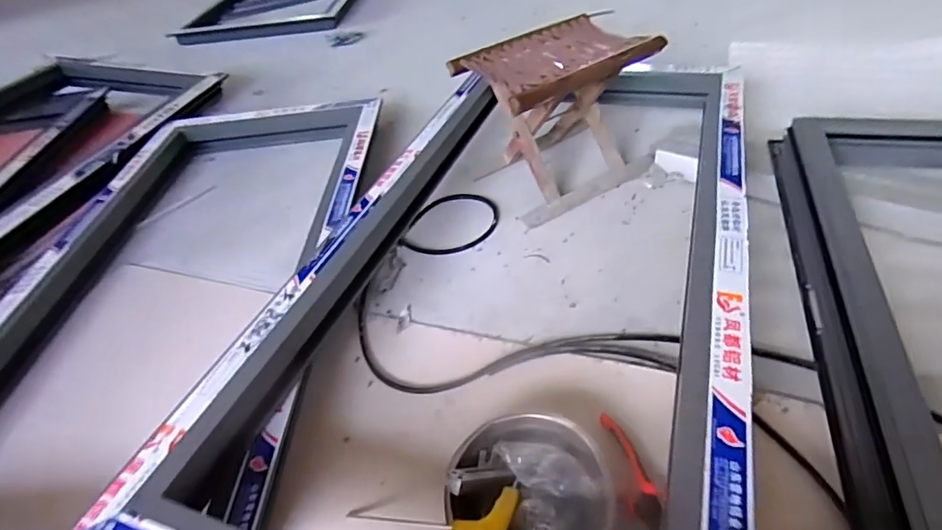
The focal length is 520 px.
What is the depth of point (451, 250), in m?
1.012
